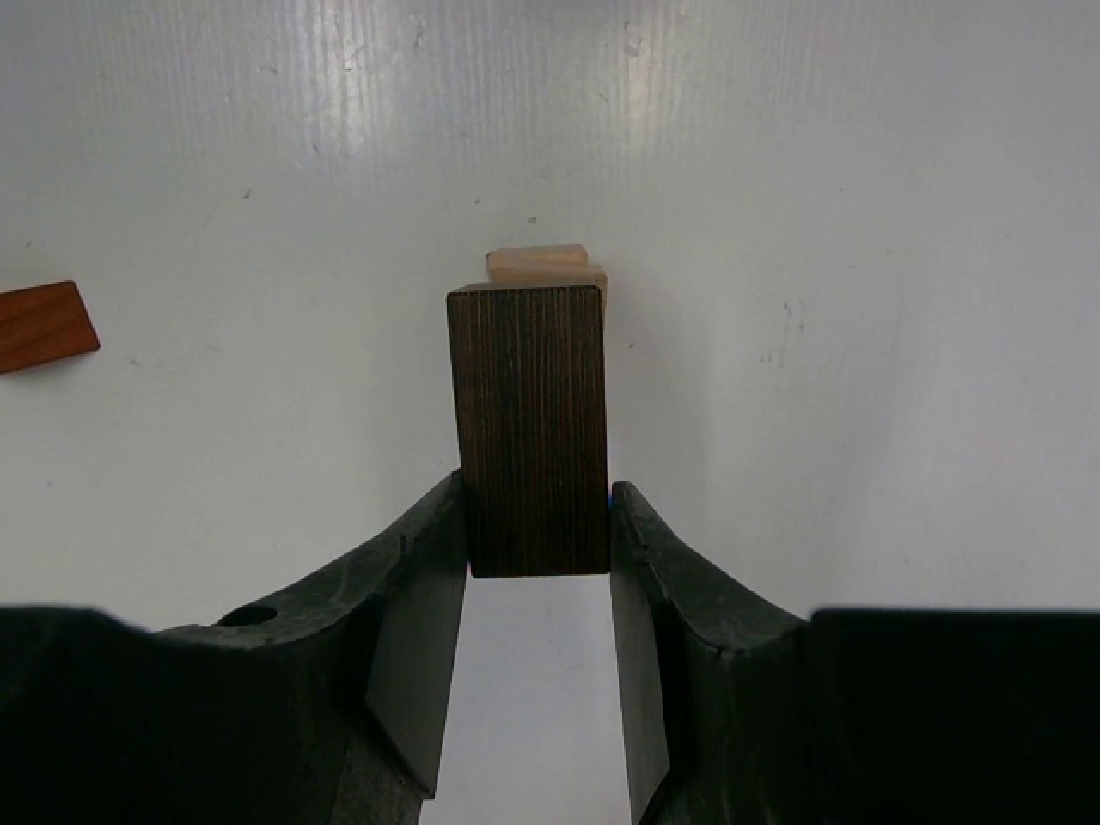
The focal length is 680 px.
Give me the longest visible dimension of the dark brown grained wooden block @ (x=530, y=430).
close to 6.0 cm
